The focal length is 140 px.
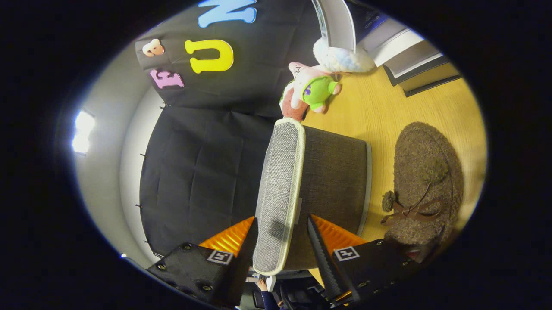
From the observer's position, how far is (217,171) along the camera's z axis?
1.053 m

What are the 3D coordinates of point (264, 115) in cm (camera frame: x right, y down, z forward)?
(-12.9, -42.3, 109.2)

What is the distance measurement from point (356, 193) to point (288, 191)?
12.6 centimetres

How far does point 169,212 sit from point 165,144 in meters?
0.765

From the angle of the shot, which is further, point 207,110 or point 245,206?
point 207,110

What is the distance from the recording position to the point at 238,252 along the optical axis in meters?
0.072

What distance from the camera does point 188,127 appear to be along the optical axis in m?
1.117

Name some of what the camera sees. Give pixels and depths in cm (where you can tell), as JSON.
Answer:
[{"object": "wooden desk", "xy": [379, 112], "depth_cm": 19.6}, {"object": "brown fuzzy shoe", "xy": [424, 185]}, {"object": "storage box", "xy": [334, 181], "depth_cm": 18.7}, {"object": "plush toy", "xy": [308, 92], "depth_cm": 36.1}, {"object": "black cloth wall", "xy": [202, 172], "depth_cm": 103.6}]

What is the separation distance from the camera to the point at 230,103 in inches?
39.89

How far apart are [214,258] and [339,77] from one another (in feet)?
1.650

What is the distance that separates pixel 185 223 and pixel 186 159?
0.656m

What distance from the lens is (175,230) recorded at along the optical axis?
856 millimetres

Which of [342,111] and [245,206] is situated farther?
[245,206]

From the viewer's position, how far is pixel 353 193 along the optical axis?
0.193m

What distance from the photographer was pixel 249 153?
1110mm

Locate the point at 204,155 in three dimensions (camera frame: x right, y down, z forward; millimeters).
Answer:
(-643, -51, 1073)

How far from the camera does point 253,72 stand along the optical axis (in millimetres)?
628

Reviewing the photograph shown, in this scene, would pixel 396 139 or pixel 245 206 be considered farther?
pixel 245 206
